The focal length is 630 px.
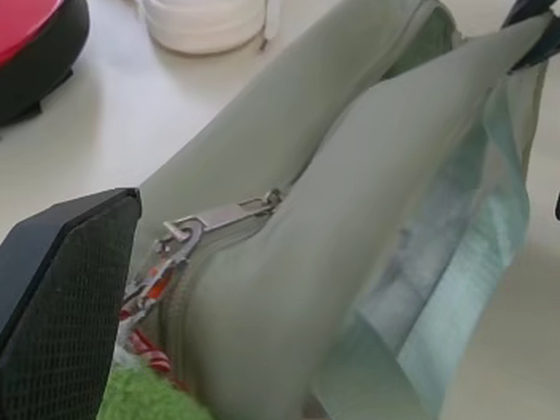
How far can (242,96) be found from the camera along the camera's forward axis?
21.5 cm

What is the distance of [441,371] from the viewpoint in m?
0.202

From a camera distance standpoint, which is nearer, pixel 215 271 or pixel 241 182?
pixel 215 271

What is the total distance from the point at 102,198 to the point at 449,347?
5.75 inches

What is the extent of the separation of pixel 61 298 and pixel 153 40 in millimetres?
480

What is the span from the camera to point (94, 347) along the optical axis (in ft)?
0.269

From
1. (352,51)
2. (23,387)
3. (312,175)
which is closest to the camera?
(23,387)

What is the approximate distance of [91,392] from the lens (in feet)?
0.263

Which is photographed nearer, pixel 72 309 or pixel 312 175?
pixel 72 309

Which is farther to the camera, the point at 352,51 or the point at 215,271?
the point at 352,51

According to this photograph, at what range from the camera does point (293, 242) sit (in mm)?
155

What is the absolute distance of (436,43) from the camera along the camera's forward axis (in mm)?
259

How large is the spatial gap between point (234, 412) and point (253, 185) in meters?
0.073

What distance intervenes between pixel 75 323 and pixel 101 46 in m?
0.489

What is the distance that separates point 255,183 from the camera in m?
0.189

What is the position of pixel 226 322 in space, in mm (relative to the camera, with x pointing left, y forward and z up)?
(12, 142, -25)

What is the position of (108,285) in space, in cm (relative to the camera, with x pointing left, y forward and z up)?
(2.3, 8.8, -1.0)

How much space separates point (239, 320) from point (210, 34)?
1.241 ft

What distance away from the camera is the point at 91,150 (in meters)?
0.440

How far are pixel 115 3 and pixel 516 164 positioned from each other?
17.57 inches

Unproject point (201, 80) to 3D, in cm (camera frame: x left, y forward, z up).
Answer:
(6.0, 47.8, 9.9)

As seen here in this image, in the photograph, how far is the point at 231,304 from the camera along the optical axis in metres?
0.144

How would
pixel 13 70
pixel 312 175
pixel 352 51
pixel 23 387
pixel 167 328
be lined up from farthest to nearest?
pixel 13 70 > pixel 352 51 > pixel 312 175 > pixel 167 328 > pixel 23 387
